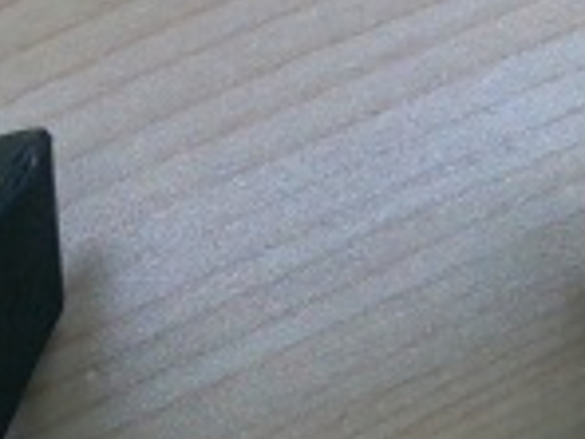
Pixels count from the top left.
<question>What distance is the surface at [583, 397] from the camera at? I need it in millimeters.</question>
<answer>105</answer>
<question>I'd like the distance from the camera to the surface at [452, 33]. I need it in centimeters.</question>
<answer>12.5</answer>
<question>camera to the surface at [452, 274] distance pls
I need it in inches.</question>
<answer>4.3</answer>
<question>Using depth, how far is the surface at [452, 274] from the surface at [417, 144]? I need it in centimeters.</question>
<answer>1.9</answer>
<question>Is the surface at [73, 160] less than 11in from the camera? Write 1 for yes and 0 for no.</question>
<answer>1</answer>
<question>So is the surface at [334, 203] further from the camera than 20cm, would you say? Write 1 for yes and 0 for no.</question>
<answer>0</answer>
